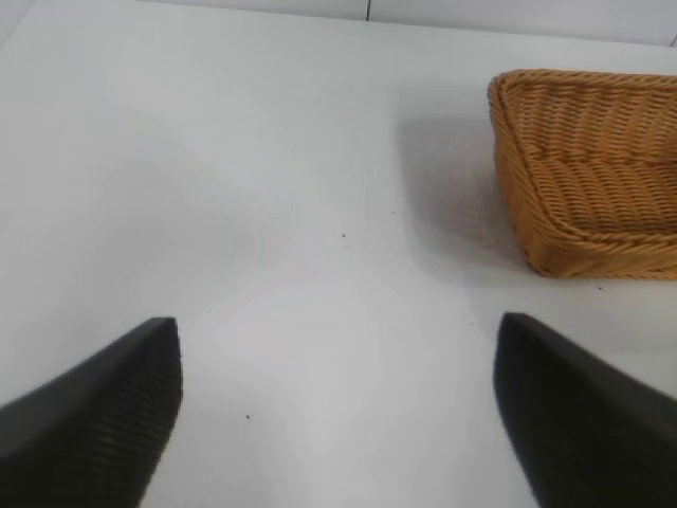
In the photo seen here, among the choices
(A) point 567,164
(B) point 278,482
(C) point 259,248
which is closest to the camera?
(B) point 278,482

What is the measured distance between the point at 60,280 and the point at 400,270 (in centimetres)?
25.9

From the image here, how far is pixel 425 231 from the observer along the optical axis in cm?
47.2

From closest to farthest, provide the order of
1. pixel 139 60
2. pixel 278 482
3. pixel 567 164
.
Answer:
pixel 278 482 < pixel 567 164 < pixel 139 60

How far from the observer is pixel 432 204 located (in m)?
0.492

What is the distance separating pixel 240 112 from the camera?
546mm

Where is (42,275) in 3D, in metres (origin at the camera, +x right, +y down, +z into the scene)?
(-0.225, 0.027, 0.411)

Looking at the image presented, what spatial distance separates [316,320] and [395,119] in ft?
0.821

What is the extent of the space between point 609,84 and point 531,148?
0.274 ft

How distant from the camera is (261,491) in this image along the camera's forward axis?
0.329 meters

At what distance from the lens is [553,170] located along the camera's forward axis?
19.82 inches

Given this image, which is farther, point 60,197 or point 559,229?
point 60,197

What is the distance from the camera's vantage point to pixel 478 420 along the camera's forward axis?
36.9cm

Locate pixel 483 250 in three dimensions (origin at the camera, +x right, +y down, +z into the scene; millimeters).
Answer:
(118, 9, 464)

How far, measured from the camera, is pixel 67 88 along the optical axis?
1.787 ft

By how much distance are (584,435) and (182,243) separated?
15.50 inches

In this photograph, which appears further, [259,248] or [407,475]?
[259,248]

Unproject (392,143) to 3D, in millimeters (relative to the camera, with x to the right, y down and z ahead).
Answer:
(47, -95, 538)

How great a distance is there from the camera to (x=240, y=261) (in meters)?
0.435

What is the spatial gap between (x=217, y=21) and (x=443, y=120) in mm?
291

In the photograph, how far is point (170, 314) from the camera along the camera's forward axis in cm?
39.9

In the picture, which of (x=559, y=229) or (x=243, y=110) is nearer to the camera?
(x=559, y=229)

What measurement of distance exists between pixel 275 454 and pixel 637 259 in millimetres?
279
